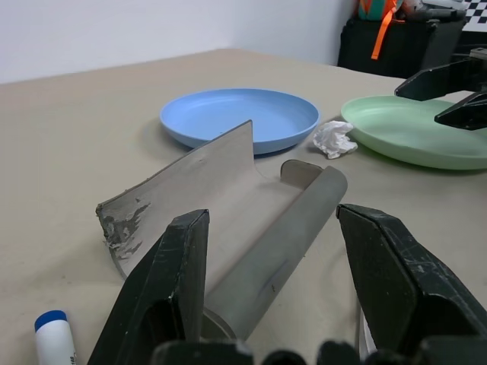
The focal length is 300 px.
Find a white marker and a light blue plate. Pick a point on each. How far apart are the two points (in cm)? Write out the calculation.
White marker: at (53, 330), depth ≈ 13.7 cm
Light blue plate: at (195, 118), depth ≈ 37.3 cm
Offset in the image plane ≈ 15.3 cm
Depth offset = 37.3 - 13.7 = 23.6 cm
Distance = sqrt(offset in the image plane^2 + depth offset^2) = sqrt(15.3^2 + 23.6^2) = 28.1 cm
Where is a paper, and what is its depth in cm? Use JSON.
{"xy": [330, 138], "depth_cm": 31.6}
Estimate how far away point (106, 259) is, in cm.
18.6
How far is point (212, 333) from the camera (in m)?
0.128
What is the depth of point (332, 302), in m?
0.165
